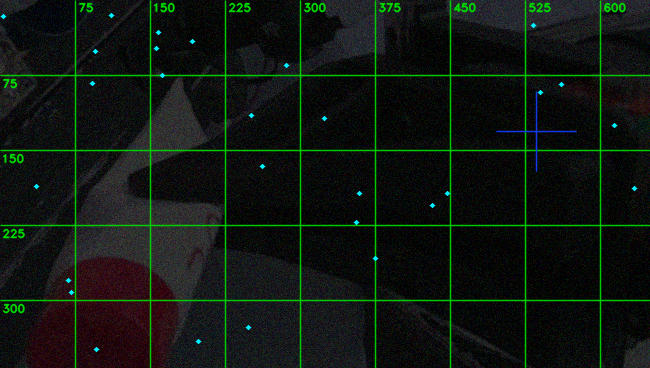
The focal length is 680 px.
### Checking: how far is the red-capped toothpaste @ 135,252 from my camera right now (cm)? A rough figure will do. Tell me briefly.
Somewhere near 14 centimetres.

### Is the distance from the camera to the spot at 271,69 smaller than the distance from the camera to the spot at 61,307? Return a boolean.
false

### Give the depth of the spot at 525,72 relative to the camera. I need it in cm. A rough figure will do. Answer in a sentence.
The spot at 525,72 sits about 17 centimetres away.

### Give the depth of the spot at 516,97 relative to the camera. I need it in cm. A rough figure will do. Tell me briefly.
16 centimetres or so.

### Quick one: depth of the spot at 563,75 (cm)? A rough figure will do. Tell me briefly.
Estimated at 16 centimetres.

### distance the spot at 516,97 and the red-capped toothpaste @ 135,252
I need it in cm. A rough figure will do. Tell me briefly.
9 centimetres or so.

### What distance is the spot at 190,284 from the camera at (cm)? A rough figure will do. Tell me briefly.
Approximately 15 centimetres.

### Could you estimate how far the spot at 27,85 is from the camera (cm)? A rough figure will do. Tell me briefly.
Estimated at 36 centimetres.

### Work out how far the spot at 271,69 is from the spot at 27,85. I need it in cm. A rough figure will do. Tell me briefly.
Straight line: 35 centimetres.

